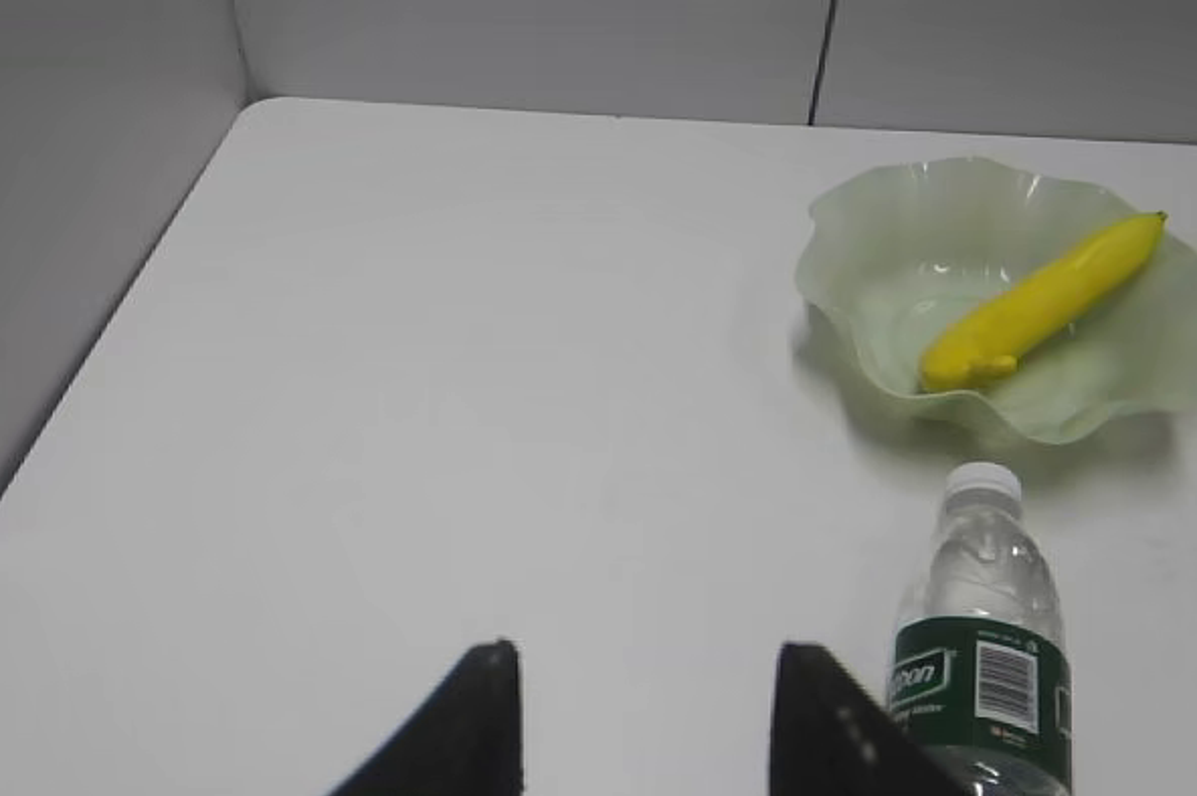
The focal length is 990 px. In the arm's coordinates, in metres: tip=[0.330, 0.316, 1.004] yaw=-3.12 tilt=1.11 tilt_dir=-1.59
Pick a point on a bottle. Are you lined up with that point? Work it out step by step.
Bottle: pixel (983, 645)
Spot straight below the gripper: below the picture
Gap right in the picture ≈ 0.133 m
Gap up in the picture ≈ 0.127 m
Picture right, in the arm's axes = (cos(yaw), sin(yaw)) = (cos(-3.12), sin(-3.12)) = (-1.000, -0.022)
Picture up, in the arm's axes = (-sin(yaw), cos(yaw)) = (0.022, -1.000)
Move = gap right × picture right + gap up × picture up = 0.133 × (-1.000, -0.022) + 0.127 × (0.022, -1.000) = (-0.130, -0.130) m
Goal = tip + move = (0.330, 0.316) + (-0.130, -0.130) = (0.200, 0.186) m
Distance to move = √((-0.130)² + (-0.130)²) = 0.184 m
Lined up (within 0.02 m)? 0.184 ≥ 0.02, so no
